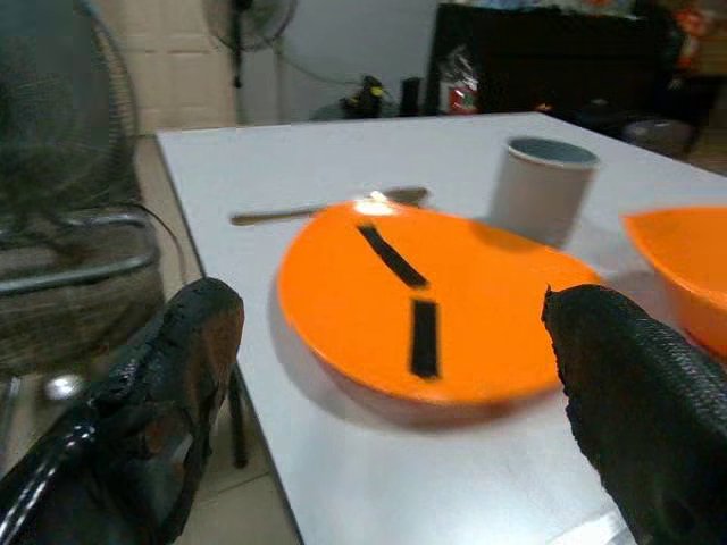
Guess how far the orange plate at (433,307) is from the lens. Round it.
It's 34 cm away.

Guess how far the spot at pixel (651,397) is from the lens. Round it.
It's 7 cm away.

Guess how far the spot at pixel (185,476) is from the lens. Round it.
It's 7 cm away.

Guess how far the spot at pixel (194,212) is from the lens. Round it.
It's 46 cm away.

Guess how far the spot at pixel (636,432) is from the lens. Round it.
It's 7 cm away.

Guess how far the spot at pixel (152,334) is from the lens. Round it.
It's 7 cm away.

